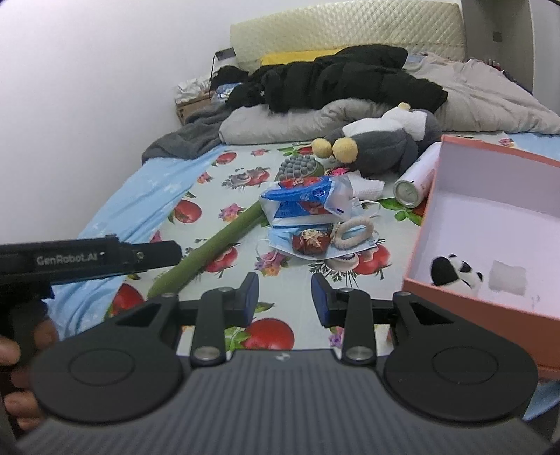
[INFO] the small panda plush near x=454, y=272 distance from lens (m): 0.225
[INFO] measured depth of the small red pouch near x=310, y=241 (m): 0.405
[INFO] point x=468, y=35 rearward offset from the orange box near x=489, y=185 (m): 0.862
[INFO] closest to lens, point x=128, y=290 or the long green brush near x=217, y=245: point x=128, y=290
